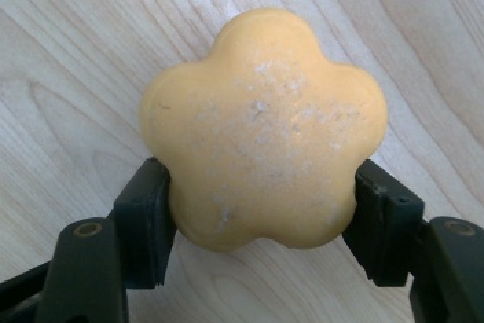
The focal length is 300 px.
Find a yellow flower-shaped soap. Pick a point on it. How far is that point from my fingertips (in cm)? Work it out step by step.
Where the fingertips would meet: pixel (262, 182), depth ~ 11.2 cm
Yellow flower-shaped soap: pixel (264, 116), depth ~ 7.1 cm
Ahead = object depth - fingertip depth = 7.1 - 11.2 = -4.1 cm
Right of the fingertips ~ -0.3 cm
Down from the fingertips ~ -1.8 cm
Straight-line distance = sqrt(ahead**2 + right**2 + down**2) = sqrt((-4.1)**2 + (-0.3)**2 + (-1.8)**2) = 4.5 cm
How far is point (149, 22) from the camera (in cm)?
10.0
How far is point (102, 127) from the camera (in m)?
0.11
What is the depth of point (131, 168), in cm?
11.1
